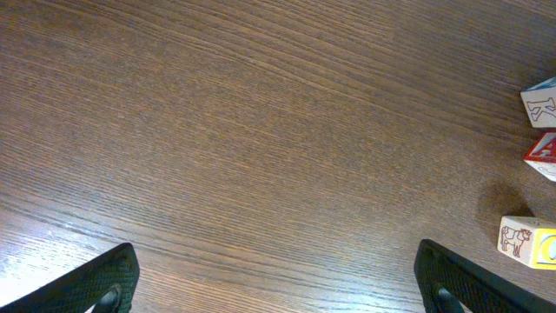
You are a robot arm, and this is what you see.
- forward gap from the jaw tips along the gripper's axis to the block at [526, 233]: 9.1 cm.
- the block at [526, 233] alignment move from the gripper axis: Right by 18.4 cm, down by 6.9 cm.
